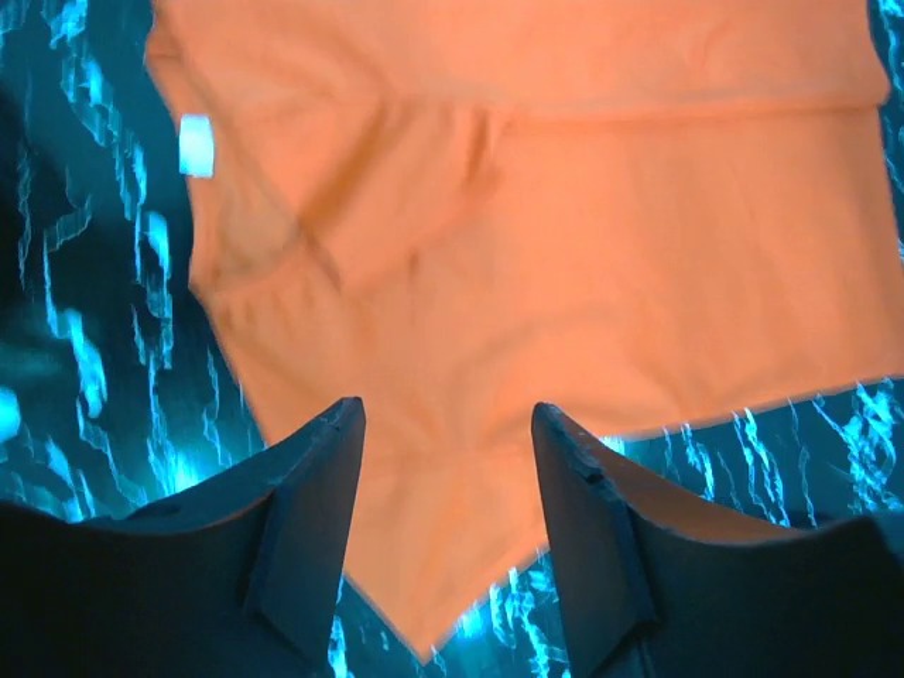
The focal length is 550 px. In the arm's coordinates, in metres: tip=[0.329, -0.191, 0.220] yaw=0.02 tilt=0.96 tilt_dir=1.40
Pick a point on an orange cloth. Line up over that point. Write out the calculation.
Orange cloth: at (475, 211)
Where the gripper would land: (361, 396)
Error right in the image ≈ 0.072 m
Error up in the image ≈ 0.125 m
Image right, in the arm's axes = (cos(yaw), sin(yaw)) = (cos(0.02), sin(0.02)) = (1.000, 0.020)
Image up, in the arm's axes = (-sin(yaw), cos(yaw)) = (-0.020, 1.000)
Move = error right × image right + error up × image up = 0.072 × (1.000, 0.020) + 0.125 × (-0.020, 1.000) = (0.069, 0.126) m
Goal = tip + move = (0.329, -0.191) + (0.069, 0.126) = (0.398, -0.065) m
Length of the move = √(0.069² + 0.126²) = 0.144 m
Lined up already (within 0.02 m)? 0.144 ≥ 0.02, so no
